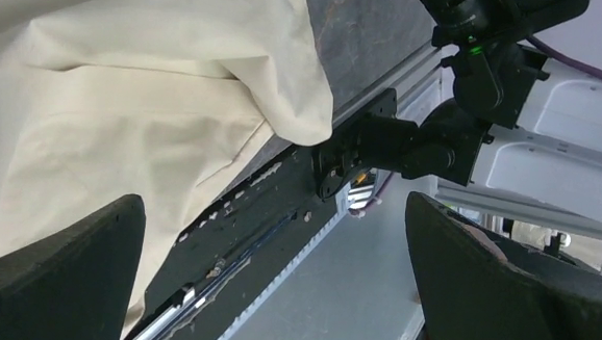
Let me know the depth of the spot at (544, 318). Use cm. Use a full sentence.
Seen from the camera, the spot at (544, 318) lies at a depth of 7.4 cm.
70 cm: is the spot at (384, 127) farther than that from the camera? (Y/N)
N
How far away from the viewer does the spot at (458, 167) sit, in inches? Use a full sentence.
Looking through the camera, the spot at (458, 167) is about 18.3 in away.
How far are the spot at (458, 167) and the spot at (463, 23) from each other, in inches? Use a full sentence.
distance from the spot at (458, 167) to the spot at (463, 23) is roughly 5.7 in
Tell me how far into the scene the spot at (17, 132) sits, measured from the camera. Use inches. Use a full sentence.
In this image, the depth of the spot at (17, 132) is roughly 7.0 in.
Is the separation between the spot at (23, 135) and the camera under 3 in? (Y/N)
N
